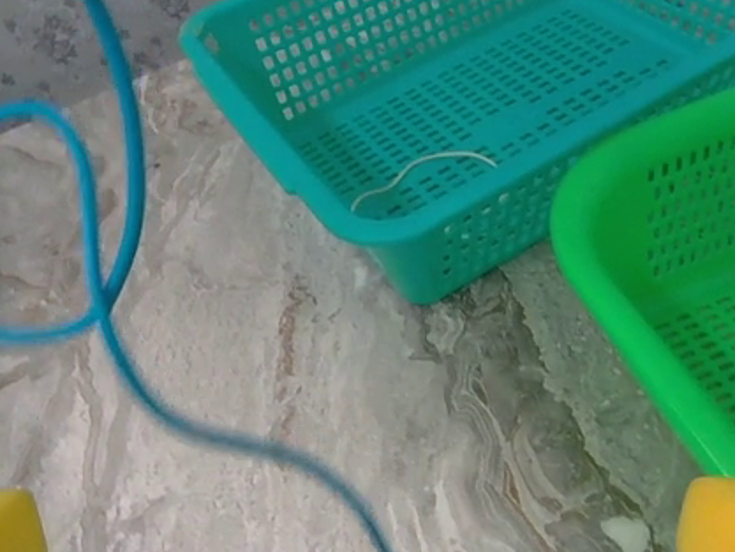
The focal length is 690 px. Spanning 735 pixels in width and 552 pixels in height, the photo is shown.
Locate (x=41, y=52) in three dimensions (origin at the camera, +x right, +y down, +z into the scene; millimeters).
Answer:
(-304, -209, 626)

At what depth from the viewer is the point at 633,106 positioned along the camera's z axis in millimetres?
312

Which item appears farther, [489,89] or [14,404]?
[489,89]

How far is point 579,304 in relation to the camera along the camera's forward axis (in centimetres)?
37.7

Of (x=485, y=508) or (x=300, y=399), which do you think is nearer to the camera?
(x=485, y=508)

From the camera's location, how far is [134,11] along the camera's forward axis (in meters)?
0.638

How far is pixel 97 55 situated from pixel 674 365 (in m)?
0.602

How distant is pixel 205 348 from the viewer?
0.404m

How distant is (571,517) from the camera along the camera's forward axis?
308 millimetres

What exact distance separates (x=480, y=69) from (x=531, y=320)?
0.233 m

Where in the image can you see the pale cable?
[448,156]

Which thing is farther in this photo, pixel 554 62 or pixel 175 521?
pixel 554 62

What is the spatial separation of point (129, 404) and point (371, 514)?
155mm

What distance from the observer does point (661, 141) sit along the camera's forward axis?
1.019 feet

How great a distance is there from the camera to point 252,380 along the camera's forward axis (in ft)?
1.259

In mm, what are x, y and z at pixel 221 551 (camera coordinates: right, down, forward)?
(-69, 130, 326)

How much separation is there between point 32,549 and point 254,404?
0.929ft

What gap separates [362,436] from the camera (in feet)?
1.149
